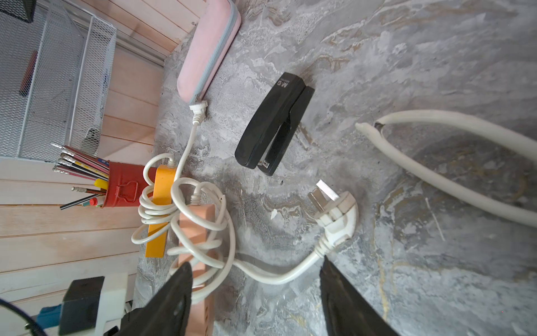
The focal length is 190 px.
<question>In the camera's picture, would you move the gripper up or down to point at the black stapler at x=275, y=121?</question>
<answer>Up</answer>
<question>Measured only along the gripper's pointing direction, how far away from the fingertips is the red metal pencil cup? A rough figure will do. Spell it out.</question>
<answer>Twenty-seven centimetres</answer>
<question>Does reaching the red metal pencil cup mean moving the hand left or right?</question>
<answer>Left</answer>
